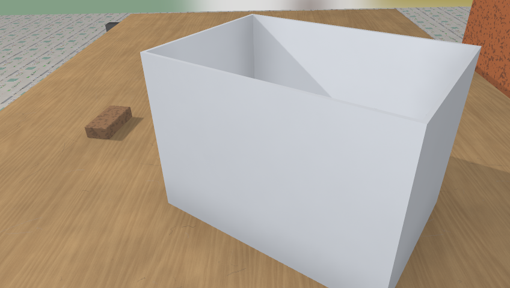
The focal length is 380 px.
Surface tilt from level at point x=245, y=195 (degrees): 90
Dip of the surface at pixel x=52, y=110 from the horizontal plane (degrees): 0
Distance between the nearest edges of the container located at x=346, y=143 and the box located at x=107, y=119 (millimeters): 149
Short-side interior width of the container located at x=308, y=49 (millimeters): 136
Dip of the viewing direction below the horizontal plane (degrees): 31
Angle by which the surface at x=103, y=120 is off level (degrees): 0
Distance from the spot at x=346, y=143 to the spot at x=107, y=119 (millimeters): 356
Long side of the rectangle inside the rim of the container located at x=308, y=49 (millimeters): 200
